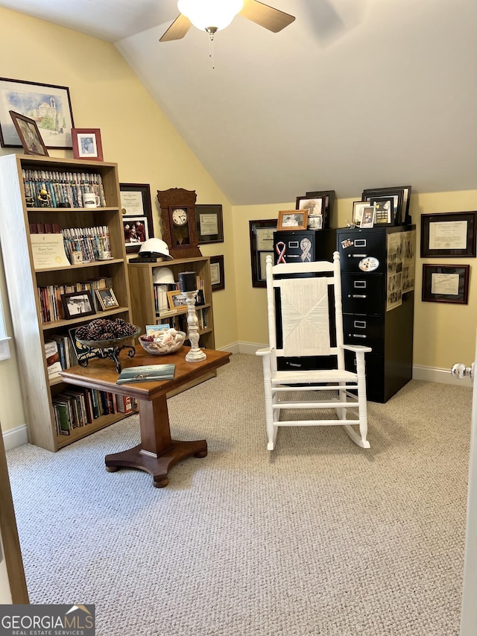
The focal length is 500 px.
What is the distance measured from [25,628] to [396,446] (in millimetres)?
2248

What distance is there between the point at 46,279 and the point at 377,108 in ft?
8.04

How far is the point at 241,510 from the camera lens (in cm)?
238

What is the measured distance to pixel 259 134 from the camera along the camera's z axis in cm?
388

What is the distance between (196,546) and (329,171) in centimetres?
294

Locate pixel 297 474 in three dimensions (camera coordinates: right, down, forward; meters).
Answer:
(0.32, 0.84, 2.67)

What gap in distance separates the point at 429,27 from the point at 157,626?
3.06m

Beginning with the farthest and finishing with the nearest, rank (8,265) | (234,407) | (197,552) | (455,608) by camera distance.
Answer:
(234,407) → (8,265) → (197,552) → (455,608)

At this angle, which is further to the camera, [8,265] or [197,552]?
[8,265]

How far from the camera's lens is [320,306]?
312cm

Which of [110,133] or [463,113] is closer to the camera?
[463,113]

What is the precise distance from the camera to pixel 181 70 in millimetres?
3574

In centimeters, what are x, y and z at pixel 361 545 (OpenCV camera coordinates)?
(52, 96, 210)

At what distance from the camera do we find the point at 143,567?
6.70ft

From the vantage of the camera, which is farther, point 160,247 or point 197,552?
point 160,247

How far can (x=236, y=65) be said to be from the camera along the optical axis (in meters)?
3.35

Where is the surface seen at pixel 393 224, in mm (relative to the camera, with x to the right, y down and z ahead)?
(1125, -683, 3607)

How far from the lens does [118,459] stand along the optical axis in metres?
2.81

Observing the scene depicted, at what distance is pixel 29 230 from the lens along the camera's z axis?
2900 millimetres

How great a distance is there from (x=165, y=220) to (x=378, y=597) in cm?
310

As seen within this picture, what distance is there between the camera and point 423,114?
10.4ft

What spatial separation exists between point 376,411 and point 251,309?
1888mm

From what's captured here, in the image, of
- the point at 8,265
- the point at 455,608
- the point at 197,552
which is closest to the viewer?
the point at 455,608
